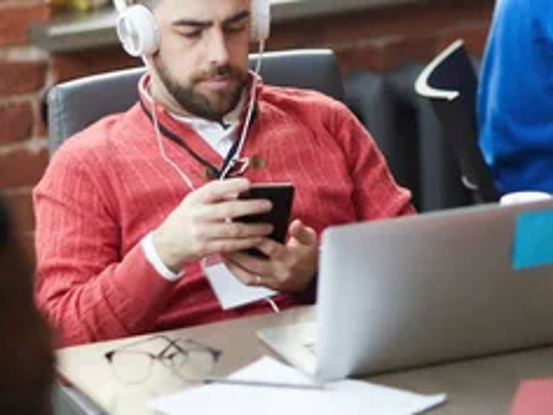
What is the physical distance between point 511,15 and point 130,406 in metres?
1.28

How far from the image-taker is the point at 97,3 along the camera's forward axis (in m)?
4.16

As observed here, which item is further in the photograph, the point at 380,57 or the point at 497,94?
the point at 380,57

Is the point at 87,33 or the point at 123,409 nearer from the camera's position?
the point at 123,409

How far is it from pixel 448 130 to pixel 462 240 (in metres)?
0.95

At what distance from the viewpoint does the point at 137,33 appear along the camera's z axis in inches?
121

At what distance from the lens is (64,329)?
2900 mm

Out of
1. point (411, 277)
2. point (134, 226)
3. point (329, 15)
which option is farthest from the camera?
point (329, 15)

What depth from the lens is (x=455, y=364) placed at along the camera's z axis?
2.57 metres

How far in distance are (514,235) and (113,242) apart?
73 cm

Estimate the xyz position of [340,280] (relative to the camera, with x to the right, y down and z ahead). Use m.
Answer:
(0.07, 0.08, 2.45)

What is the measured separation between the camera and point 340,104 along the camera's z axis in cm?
325

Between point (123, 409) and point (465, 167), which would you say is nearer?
point (123, 409)

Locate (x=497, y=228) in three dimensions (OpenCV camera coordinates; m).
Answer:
(0.26, 0.02, 2.47)

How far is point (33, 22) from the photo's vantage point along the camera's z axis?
403 centimetres

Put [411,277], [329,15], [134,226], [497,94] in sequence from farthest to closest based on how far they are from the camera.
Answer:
[329,15] > [497,94] > [134,226] > [411,277]

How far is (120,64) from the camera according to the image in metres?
4.15

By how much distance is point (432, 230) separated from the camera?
2.44 m

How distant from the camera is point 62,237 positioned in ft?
9.79

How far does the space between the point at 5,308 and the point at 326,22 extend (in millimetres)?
2503

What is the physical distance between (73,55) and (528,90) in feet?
3.19

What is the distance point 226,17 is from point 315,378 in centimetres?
70

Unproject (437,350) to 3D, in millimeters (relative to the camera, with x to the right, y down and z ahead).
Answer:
(193, 172, 2555)
